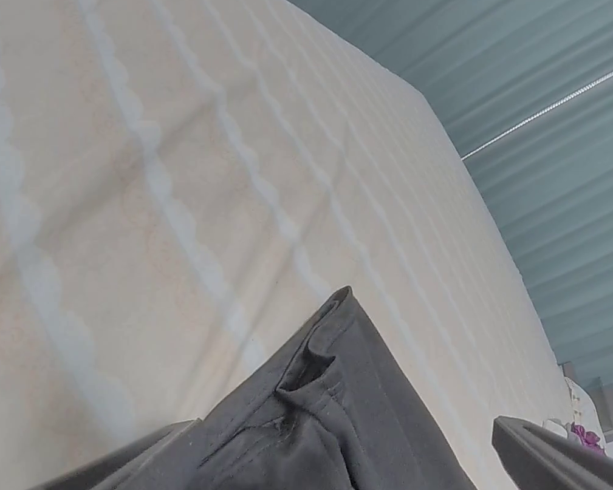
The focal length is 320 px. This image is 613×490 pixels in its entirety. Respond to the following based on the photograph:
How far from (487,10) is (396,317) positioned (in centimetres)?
170.7

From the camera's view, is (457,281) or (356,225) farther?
(457,281)

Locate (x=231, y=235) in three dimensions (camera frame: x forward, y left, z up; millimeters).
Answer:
(192, 45, 6)

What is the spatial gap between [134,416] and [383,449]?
14.6cm

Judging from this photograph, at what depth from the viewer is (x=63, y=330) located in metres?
0.106

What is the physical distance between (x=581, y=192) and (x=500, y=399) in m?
1.359

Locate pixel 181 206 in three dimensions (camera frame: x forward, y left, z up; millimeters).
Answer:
(176, 71, 22)

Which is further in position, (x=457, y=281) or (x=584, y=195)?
(x=584, y=195)

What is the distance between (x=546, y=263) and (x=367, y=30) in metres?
1.587

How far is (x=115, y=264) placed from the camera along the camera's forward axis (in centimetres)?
13.5

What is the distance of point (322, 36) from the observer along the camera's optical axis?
553mm

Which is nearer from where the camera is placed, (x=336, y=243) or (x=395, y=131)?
(x=336, y=243)

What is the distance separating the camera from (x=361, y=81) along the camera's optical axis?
1.918 ft

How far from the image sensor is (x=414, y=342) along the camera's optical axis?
0.931 ft

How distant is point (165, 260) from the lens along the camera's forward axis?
0.509 feet

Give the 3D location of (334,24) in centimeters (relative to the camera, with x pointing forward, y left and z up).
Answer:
(164.4, -12.8, 128.8)

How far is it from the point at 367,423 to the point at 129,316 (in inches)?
5.72

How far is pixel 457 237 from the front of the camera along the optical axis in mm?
561

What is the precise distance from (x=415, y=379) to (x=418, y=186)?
1.146 ft

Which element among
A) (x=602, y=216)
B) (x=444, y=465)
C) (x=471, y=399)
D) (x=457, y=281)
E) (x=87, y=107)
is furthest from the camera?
(x=602, y=216)

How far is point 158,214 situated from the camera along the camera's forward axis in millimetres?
162

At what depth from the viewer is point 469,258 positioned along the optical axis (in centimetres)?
57.2

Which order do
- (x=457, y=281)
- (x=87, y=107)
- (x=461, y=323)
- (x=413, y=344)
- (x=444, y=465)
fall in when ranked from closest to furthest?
(x=87, y=107) → (x=444, y=465) → (x=413, y=344) → (x=461, y=323) → (x=457, y=281)
